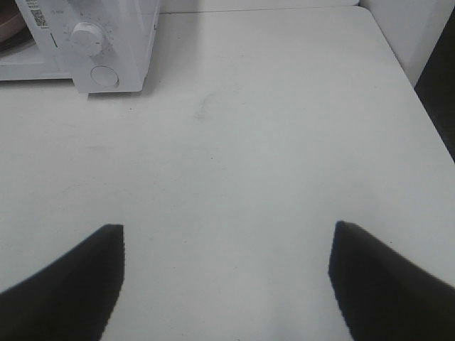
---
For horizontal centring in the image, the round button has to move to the right.
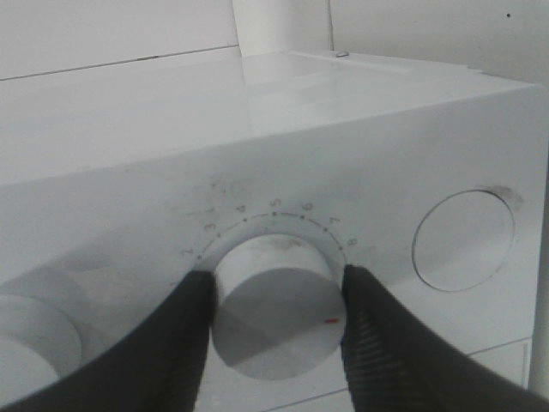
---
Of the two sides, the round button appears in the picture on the right.
